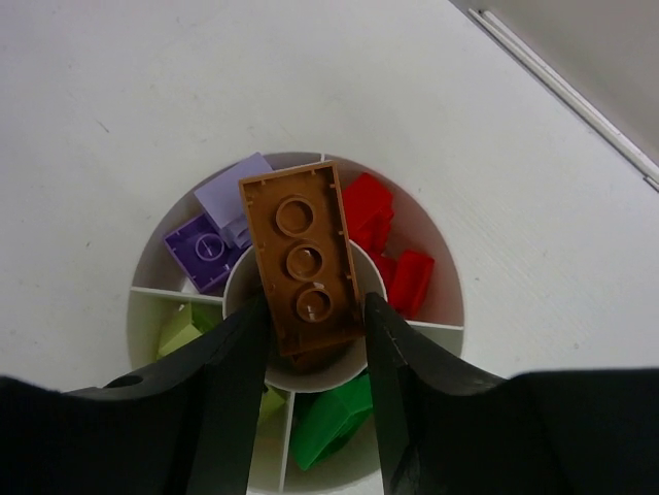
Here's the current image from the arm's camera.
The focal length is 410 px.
| distant one of the round white dish @ x=453, y=308, point x=250, y=259 | the round white dish @ x=453, y=308 |
| range to the green brick @ x=330, y=411 | 167mm |
| camera range to the orange-brown brick @ x=302, y=263 | 139mm |
| point x=93, y=149 observed depth | 272mm |
| camera depth of point x=5, y=223 | 256mm |
| farther from camera (point x=431, y=256 vs point x=302, y=81) | point x=302, y=81 |
| depth reading for point x=371, y=362 | 134mm |
| point x=132, y=30 range from camera | 293mm |
